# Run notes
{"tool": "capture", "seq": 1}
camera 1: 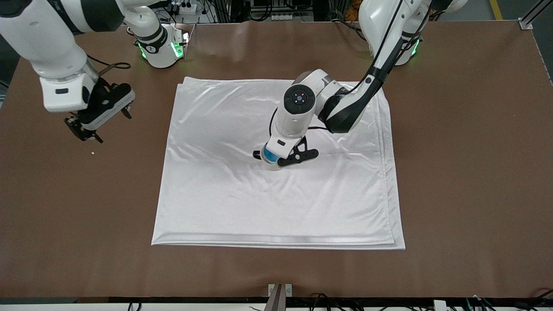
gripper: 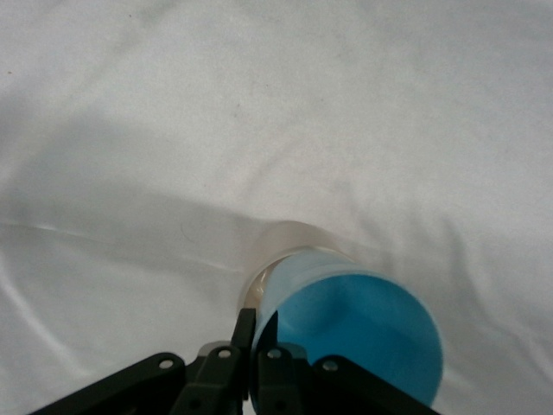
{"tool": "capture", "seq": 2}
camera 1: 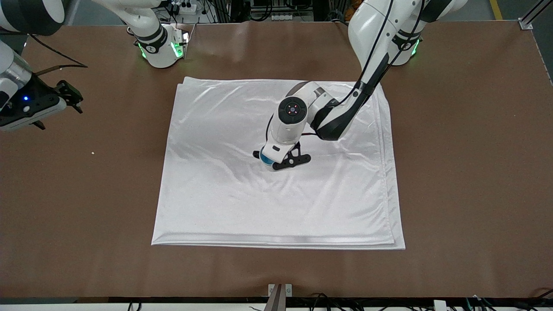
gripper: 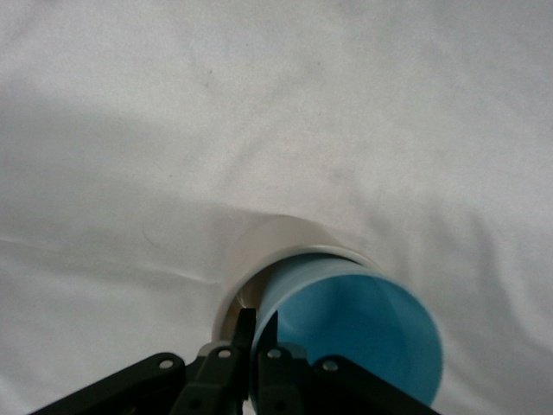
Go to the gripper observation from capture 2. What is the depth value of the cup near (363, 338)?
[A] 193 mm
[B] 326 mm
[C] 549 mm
[A] 193 mm
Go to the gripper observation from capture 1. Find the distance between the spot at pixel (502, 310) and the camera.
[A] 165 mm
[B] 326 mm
[B] 326 mm
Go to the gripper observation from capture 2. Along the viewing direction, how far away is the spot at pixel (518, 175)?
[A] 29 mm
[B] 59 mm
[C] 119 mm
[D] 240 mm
[D] 240 mm
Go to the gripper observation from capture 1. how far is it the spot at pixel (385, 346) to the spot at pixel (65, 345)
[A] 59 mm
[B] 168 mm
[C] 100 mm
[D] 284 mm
[D] 284 mm
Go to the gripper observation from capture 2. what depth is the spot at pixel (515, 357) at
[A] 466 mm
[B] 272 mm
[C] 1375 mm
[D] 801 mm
[B] 272 mm
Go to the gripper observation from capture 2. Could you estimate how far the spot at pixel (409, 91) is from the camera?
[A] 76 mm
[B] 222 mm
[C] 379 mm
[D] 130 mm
[B] 222 mm
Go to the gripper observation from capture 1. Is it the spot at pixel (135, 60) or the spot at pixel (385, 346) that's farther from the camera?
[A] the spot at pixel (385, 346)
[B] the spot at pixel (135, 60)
[B] the spot at pixel (135, 60)
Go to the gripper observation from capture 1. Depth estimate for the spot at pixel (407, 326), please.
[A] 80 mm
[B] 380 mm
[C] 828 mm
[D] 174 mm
[D] 174 mm
